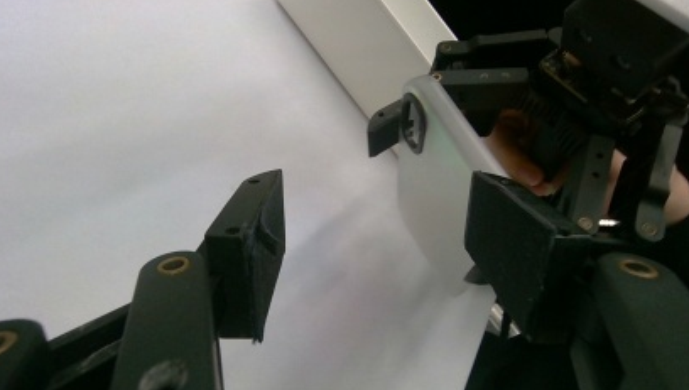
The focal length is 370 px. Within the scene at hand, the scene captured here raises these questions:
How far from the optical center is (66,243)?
190mm

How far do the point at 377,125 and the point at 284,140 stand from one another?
15.2cm

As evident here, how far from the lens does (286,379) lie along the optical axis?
229 mm

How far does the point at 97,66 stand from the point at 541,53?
0.274 metres

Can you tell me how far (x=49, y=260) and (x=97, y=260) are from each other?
0.020 meters

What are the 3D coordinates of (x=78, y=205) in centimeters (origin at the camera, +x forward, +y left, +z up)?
(20.1, 14.9, -0.6)

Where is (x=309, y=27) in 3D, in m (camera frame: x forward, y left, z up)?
(0.375, 0.036, 0.172)

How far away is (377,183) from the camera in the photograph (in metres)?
0.362

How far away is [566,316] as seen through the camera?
2.84 inches

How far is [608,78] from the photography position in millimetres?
163

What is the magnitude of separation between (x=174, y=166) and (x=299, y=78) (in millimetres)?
164

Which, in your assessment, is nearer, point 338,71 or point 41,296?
point 41,296

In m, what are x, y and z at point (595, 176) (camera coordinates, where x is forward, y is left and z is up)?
(0.154, -0.105, 0.008)

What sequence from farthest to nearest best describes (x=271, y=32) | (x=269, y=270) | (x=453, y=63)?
1. (x=271, y=32)
2. (x=453, y=63)
3. (x=269, y=270)

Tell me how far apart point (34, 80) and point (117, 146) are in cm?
5.8

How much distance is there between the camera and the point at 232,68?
1.027 feet

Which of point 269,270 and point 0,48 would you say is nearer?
point 269,270

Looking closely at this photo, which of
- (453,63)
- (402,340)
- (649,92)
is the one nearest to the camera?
(649,92)

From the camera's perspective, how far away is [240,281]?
71 millimetres

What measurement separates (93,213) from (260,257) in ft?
0.578

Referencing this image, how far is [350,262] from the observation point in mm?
300

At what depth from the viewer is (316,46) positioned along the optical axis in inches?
15.04

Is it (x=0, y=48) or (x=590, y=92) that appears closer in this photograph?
(x=590, y=92)
